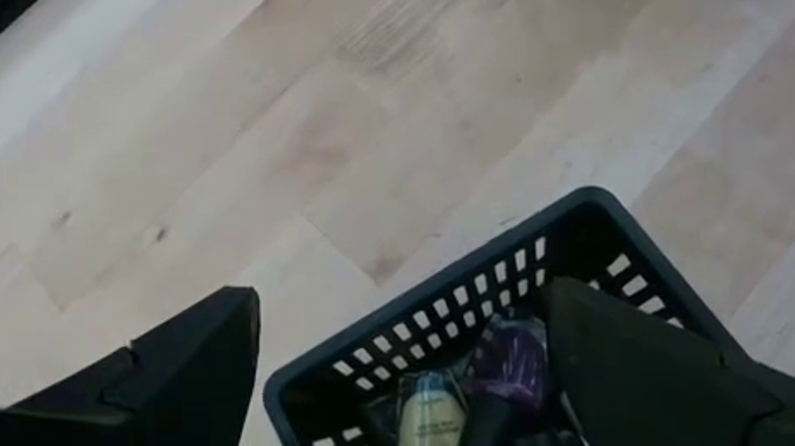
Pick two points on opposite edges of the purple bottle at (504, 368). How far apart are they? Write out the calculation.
True span: about 2.6 cm
Endpoints: (504, 318), (504, 398)
Apparent span = 398 - 318 = 80 px
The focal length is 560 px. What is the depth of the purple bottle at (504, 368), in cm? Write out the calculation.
Distance = focal length * true span / apparent span = 560 * 2.6 / 80 = 18.2 cm
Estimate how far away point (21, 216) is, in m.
0.258
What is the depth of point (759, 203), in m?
0.193
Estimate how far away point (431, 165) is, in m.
0.224
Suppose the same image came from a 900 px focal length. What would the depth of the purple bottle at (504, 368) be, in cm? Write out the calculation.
Distance = focal length * true span / apparent span = 900 * 2.6 / 80 = 29.2 cm
